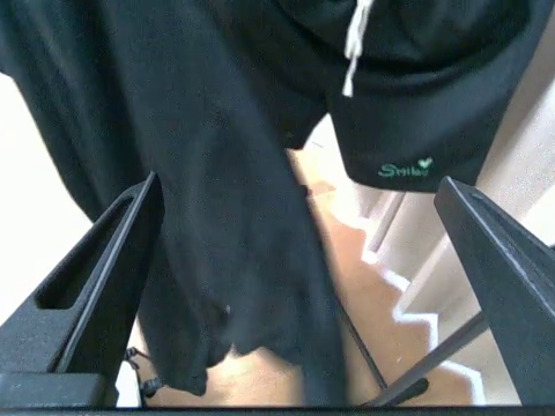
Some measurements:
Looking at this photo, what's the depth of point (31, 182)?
1.300 m
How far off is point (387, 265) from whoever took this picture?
1.208 m
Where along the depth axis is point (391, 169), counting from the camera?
0.607 m
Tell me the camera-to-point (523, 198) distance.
0.695 m
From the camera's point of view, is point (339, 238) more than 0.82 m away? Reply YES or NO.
YES
